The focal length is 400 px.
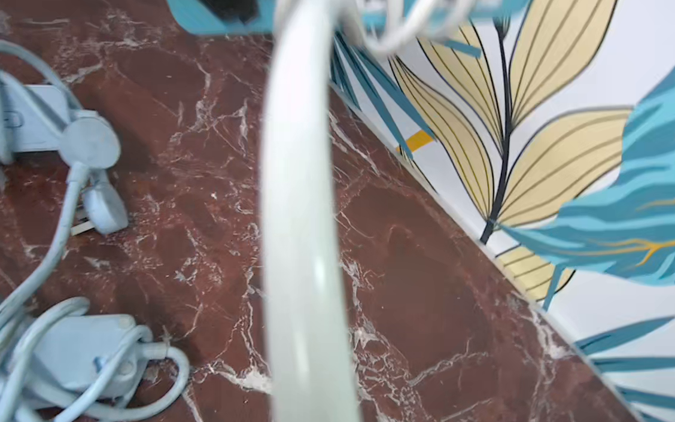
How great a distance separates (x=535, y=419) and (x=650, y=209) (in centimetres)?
22.9

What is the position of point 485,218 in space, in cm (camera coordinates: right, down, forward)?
(19.3, 1.1, 51.6)

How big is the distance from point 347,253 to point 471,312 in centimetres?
15.1

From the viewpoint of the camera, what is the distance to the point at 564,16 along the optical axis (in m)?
0.39

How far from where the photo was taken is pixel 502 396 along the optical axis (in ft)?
1.25

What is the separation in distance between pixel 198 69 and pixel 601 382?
1.886 feet

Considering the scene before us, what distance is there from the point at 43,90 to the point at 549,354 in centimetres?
52.7

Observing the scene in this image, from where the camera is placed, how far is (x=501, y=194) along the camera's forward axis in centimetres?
49.1

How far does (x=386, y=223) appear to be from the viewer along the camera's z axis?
45.6cm

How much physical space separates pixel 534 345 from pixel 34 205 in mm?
493

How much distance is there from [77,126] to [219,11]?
19.1cm

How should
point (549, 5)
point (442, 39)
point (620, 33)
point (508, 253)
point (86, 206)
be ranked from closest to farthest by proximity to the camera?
point (86, 206) < point (620, 33) < point (549, 5) < point (442, 39) < point (508, 253)

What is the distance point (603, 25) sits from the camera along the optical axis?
371 mm

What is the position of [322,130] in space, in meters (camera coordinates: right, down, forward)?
(-0.002, -0.011, 0.062)

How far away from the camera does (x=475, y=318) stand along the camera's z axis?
426 mm

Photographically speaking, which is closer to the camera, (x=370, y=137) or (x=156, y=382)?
(x=156, y=382)

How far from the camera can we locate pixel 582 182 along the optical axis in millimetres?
425

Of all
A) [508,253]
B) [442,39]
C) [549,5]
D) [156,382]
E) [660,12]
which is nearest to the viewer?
[156,382]

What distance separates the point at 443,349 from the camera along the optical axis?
0.39 m

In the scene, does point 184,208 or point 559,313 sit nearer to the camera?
point 184,208

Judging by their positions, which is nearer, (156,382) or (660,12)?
(156,382)

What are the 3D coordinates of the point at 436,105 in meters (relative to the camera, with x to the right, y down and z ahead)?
(0.124, -0.121, 0.507)

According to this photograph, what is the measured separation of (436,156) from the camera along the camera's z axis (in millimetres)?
532
